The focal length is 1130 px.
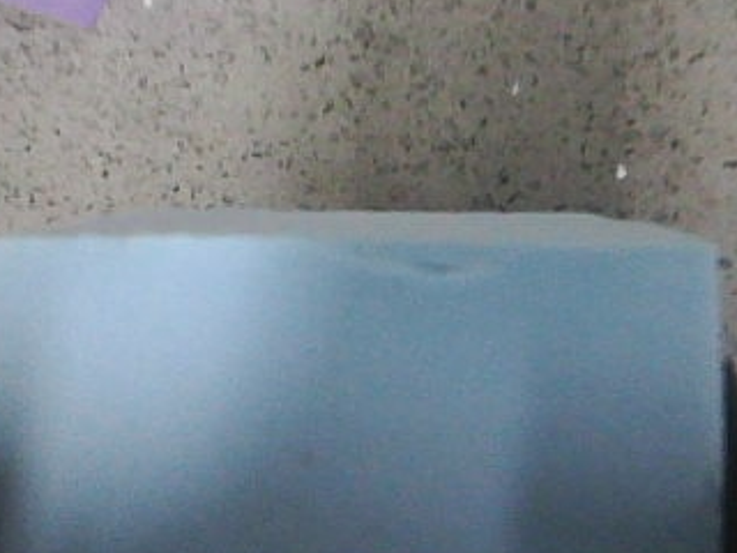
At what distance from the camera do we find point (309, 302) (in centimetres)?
8.8

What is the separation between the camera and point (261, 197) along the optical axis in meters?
0.27

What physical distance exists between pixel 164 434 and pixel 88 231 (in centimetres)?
1.9

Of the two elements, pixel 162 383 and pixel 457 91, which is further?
pixel 457 91

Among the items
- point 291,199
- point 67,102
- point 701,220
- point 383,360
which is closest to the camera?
point 383,360

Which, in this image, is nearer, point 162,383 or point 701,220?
point 162,383

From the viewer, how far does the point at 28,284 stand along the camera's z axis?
9.1 centimetres

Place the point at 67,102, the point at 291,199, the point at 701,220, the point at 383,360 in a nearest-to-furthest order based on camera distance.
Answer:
the point at 383,360 → the point at 701,220 → the point at 291,199 → the point at 67,102

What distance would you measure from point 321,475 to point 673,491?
2.8 cm

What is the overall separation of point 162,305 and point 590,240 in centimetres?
3.4

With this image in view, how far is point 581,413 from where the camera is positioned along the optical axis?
0.09 meters

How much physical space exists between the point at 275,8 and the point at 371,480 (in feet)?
0.64

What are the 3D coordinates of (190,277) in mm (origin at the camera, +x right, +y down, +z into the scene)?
(-14, 0, 88)

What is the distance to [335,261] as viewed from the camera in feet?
0.29

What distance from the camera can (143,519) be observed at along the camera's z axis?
90 millimetres

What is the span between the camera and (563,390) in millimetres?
90

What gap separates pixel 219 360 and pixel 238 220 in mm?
28

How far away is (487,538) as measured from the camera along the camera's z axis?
0.09 metres

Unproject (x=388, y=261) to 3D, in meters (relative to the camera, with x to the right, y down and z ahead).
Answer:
(0.002, -0.001, 0.088)

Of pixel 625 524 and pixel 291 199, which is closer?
pixel 625 524

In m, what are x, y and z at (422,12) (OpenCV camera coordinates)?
(0.012, -0.060, 0.252)

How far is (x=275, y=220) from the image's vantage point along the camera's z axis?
0.11m

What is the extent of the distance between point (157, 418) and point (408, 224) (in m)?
0.03
